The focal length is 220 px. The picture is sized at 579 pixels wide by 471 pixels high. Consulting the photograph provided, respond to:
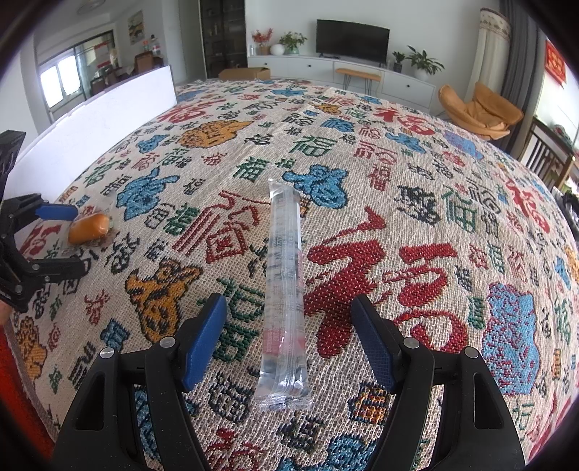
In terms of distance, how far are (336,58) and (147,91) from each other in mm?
2656

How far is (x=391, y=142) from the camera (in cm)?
24.9

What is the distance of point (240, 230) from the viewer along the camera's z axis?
0.505 ft

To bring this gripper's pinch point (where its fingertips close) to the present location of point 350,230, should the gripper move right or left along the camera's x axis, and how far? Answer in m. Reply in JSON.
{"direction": "right", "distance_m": 0.044}

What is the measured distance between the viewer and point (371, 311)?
3.67 inches

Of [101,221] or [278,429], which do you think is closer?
[278,429]

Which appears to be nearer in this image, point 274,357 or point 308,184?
point 274,357

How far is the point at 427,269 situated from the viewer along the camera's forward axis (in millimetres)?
132

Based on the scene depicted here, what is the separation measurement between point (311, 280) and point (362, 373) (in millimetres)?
62

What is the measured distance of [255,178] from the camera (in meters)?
0.193

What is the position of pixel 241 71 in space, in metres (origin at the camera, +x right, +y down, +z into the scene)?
(-0.551, -2.060, 2.134)

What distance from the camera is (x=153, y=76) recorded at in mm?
288

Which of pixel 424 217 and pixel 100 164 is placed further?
pixel 100 164

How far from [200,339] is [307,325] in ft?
0.193

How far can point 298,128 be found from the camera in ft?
0.864

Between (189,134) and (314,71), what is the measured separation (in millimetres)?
2615

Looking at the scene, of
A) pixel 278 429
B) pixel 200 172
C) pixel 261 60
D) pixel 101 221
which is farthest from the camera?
pixel 261 60

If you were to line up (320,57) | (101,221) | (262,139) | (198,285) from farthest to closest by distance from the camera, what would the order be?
(320,57), (262,139), (101,221), (198,285)

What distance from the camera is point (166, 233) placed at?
15.3 centimetres

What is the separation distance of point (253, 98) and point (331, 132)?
0.696 ft

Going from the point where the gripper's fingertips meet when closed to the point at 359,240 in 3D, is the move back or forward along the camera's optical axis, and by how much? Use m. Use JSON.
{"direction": "forward", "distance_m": 0.019}

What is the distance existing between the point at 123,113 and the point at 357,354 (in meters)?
0.463

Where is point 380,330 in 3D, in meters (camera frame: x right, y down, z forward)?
(0.038, 0.037, 0.080)

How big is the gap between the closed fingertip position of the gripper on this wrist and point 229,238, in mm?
58

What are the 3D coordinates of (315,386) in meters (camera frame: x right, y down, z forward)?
(0.014, 0.071, 0.092)

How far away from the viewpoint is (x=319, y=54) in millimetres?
1998

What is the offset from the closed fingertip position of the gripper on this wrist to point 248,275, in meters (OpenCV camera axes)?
(-0.024, -0.015, 0.002)
